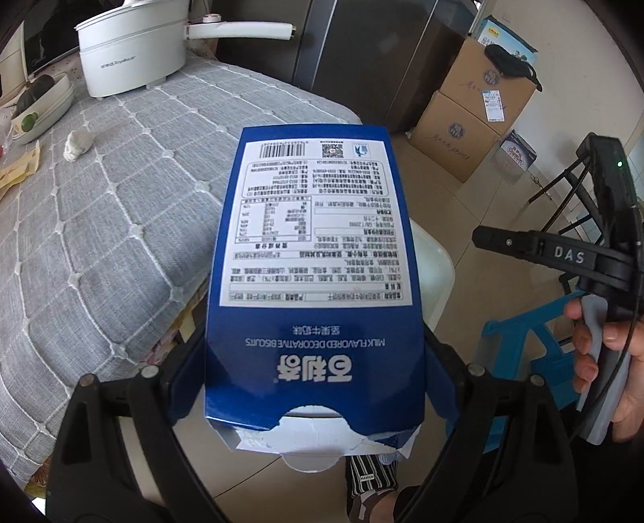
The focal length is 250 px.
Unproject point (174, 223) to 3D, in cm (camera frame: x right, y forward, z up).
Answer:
(-11.0, 17.6, 2.4)

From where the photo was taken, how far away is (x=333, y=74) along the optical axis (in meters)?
0.46

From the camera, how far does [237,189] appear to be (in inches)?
4.62

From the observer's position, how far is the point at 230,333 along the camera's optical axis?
0.09m

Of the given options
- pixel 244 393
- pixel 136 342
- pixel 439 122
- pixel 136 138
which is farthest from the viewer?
pixel 439 122

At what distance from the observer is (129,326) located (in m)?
0.14

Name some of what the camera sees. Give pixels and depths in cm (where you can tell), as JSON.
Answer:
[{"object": "white pot", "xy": [133, 52]}, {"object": "grey checked cloth", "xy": [101, 209], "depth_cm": 16.5}, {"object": "crumpled white tissue", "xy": [79, 143]}, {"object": "blue biscuit box", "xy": [314, 262], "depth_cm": 10.1}]

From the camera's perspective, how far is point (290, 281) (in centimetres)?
9.8

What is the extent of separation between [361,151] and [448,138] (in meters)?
1.01

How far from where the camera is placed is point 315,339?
0.09m

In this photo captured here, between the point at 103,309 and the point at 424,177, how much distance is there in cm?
99.7

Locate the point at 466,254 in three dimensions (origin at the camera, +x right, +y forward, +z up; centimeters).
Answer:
(50.8, 70.2, -0.2)

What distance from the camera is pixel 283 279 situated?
0.10 metres

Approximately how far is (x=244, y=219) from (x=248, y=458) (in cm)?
44.2

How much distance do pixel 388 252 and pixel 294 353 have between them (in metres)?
0.06

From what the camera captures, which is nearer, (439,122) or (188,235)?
(188,235)

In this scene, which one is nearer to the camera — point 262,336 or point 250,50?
point 262,336

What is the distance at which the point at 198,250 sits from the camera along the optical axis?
0.18 metres
